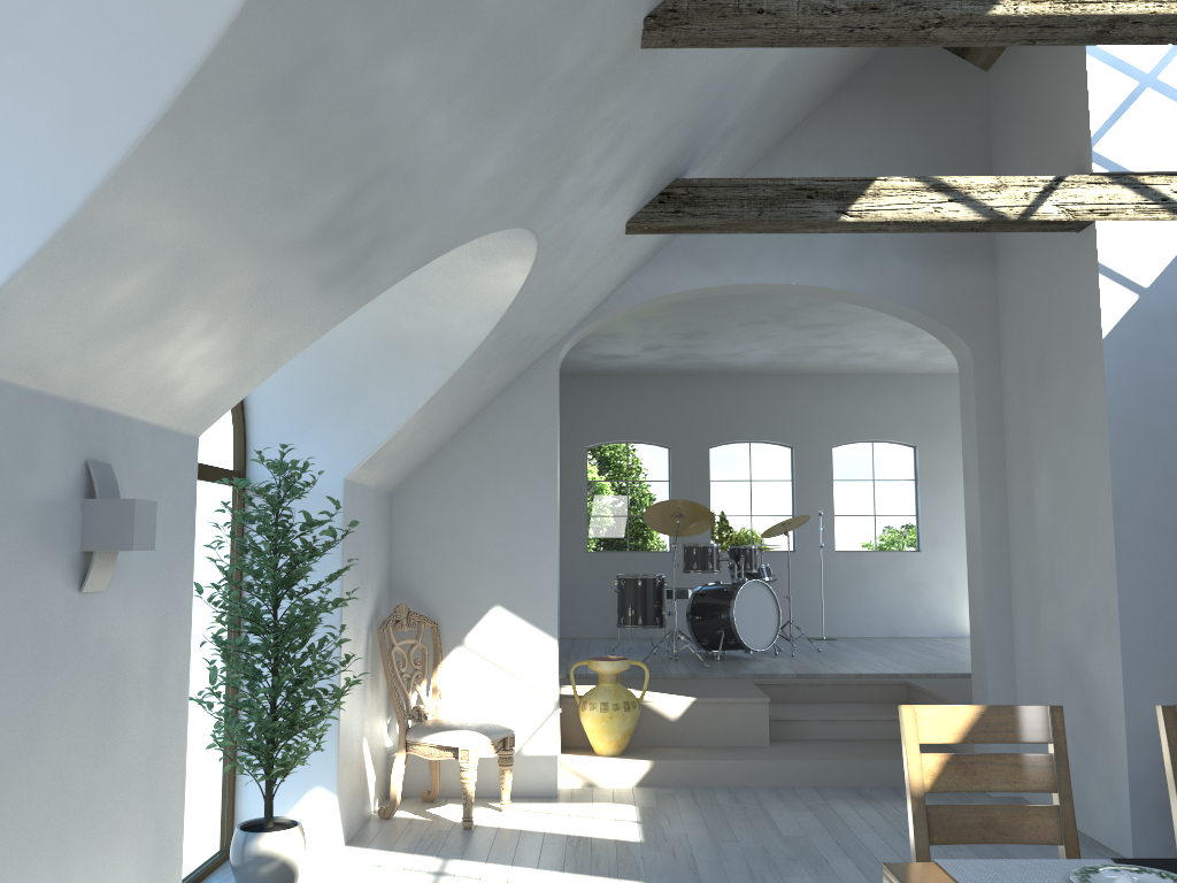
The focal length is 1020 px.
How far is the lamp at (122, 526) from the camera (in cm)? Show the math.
Edges: (107, 463), (102, 591)
True size ≈ 32.2 cm
Size in pixels = √((107 − 102)² + (591 − 463)²) = 128 px
Depth = focal length × true size / size in pixels = 1020 × 32.2 / 128 = 256.6 cm
